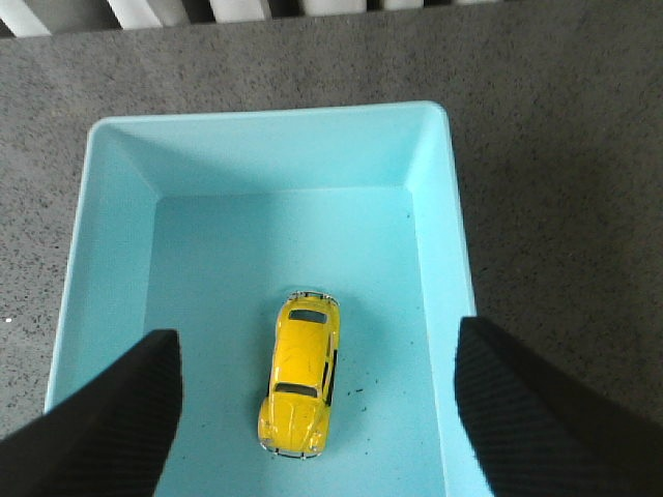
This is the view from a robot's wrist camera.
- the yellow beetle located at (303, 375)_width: 4.3 cm
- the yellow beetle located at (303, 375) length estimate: 11.4 cm
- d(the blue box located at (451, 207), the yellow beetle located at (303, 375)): 14.8 cm
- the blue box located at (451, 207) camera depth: 32.4 cm
